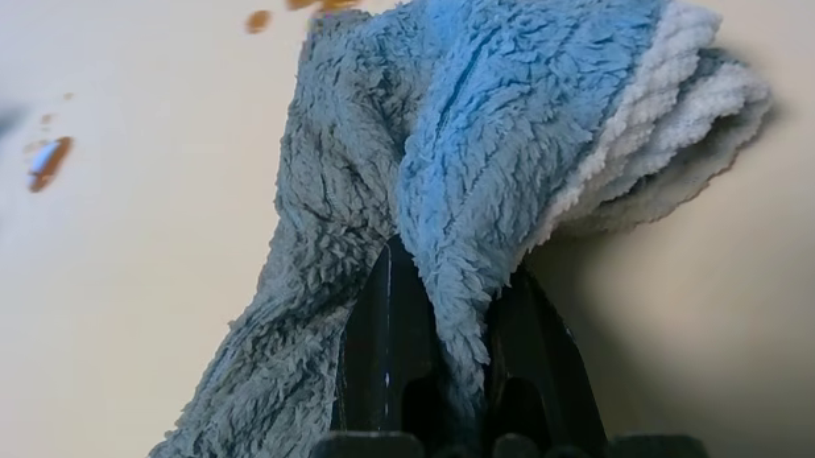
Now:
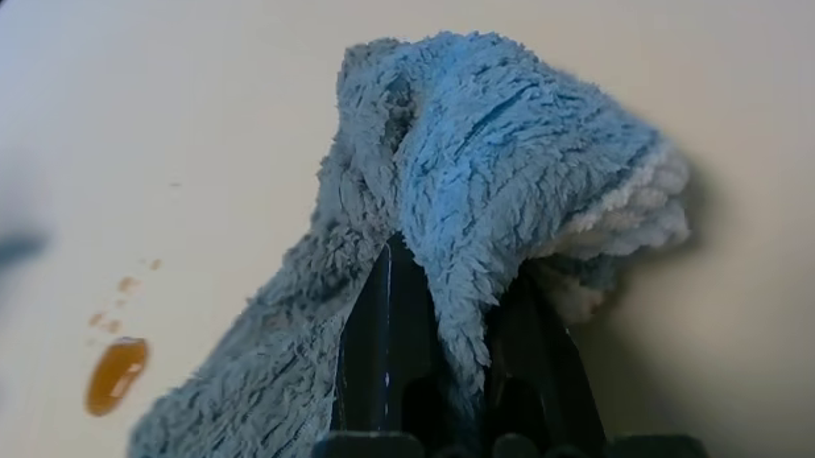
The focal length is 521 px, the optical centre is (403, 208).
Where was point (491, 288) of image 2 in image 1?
moved
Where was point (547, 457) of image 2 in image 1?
on the gripper
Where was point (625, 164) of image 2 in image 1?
moved
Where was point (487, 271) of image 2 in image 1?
moved
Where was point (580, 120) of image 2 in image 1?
moved
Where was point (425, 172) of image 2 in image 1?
moved
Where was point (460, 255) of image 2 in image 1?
moved
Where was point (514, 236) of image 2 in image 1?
moved
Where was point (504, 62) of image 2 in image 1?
moved
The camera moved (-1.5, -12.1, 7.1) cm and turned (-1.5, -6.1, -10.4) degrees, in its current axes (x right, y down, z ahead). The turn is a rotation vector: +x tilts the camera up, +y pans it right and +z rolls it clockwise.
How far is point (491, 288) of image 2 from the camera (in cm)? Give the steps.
Match in image 1: it moved, so can't triangulate
Depth by eye ≈ 8.8 cm
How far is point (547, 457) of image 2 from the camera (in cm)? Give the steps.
Match in image 1: it moves with the camera, so can't triangulate
Depth by eye ≈ 6.2 cm
